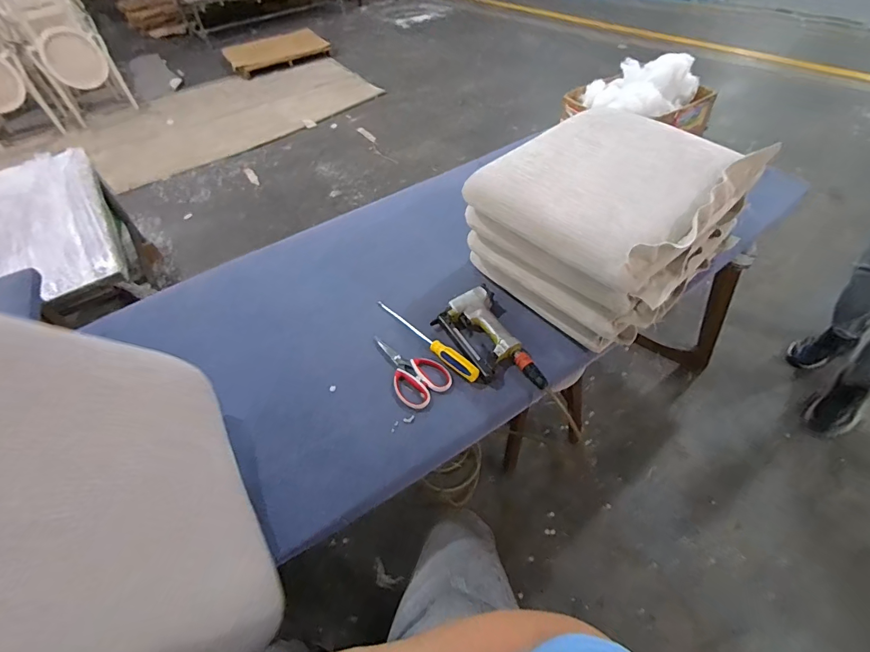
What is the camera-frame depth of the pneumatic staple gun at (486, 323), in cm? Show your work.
Edge pixels: (453, 297), (543, 389)
Real span across the line of sight ~ 24.7 cm
Apparent span = sqrt((543 - 453)**2 + (389 - 297)**2) = 129 px
Focal length ~ 410 px
Distance = focal length * real span / apparent span = 410 * 24.7 / 129 = 78.5 cm
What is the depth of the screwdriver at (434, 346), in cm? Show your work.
Edge pixels: (377, 302), (478, 379)
Real span across the line of sight ~ 25.7 cm
Apparent span = sqrt((478 - 377)**2 + (379 - 302)**2) = 127 px
Distance = focal length * real span / apparent span = 410 * 25.7 / 127 = 83.0 cm
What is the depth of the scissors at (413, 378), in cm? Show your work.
Edge pixels: (378, 349), (453, 378)
Real span across the line of sight ~ 15.5 cm
Apparent span = sqrt((453 - 378)**2 + (378 - 349)**2) = 80 px
Distance = focal length * real span / apparent span = 410 * 15.5 / 80 = 79.4 cm
